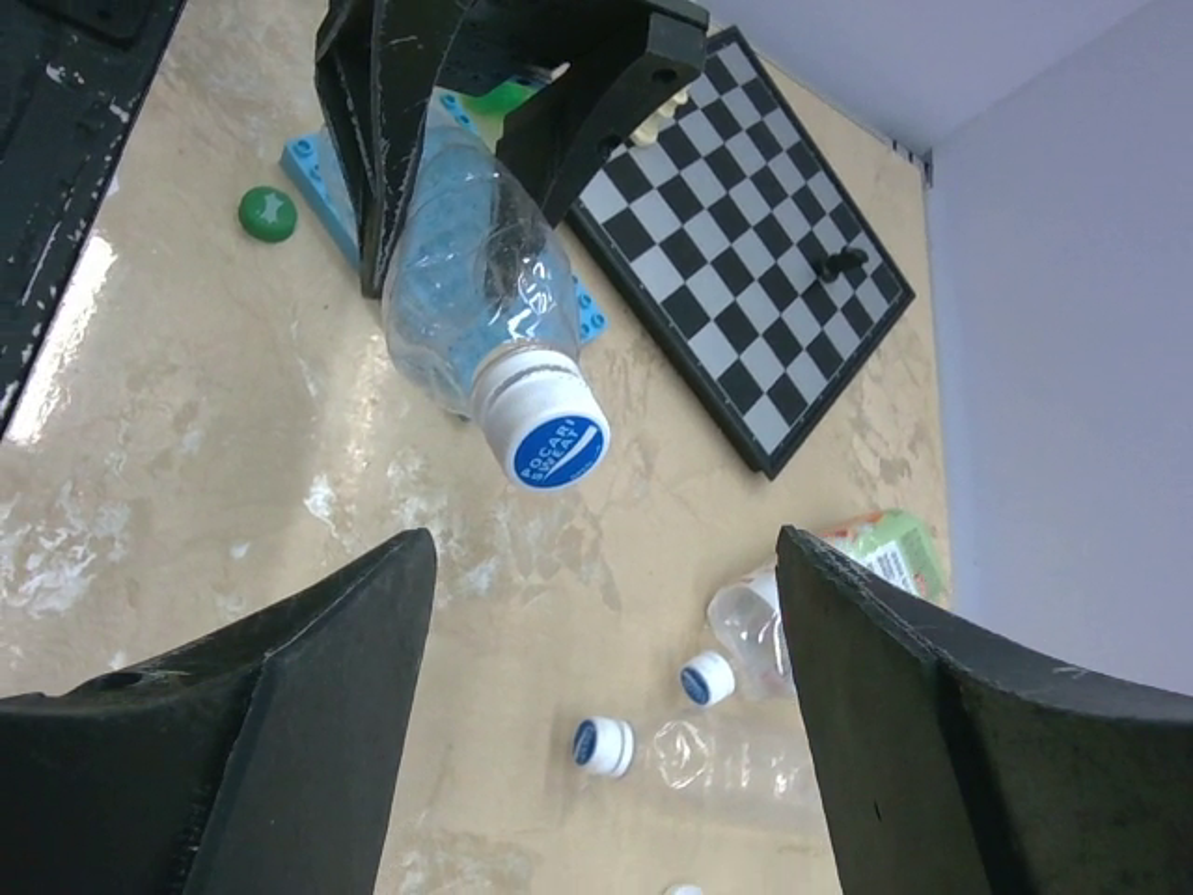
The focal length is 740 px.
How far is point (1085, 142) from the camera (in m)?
0.713
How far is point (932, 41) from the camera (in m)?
0.761
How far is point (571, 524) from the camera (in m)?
0.474
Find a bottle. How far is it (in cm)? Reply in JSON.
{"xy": [739, 772], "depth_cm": 42.5}
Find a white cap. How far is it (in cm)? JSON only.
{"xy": [535, 409], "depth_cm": 18.0}
